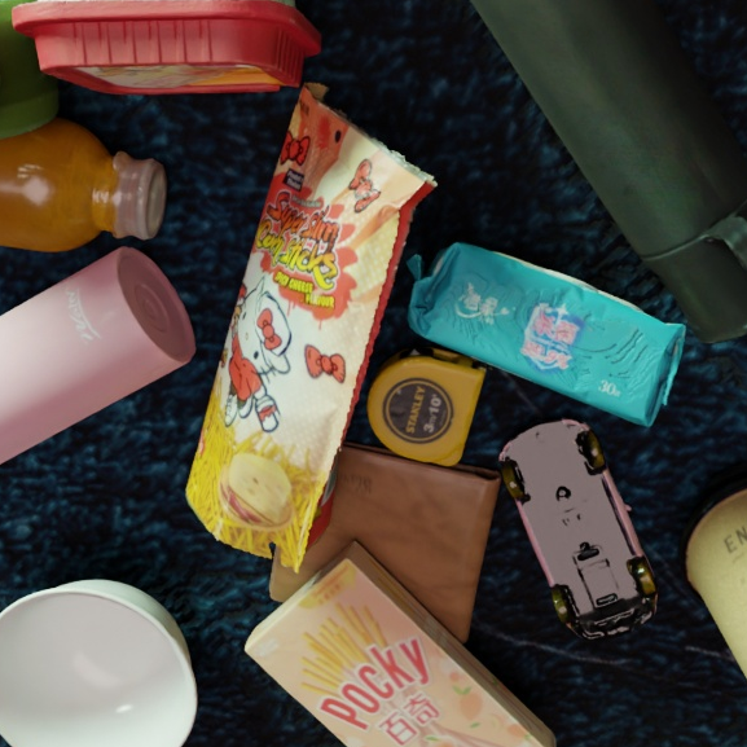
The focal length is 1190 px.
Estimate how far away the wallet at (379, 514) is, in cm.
64.2
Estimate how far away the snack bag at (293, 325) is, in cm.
55.8
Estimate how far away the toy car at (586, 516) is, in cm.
62.1
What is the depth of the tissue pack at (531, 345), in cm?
55.3
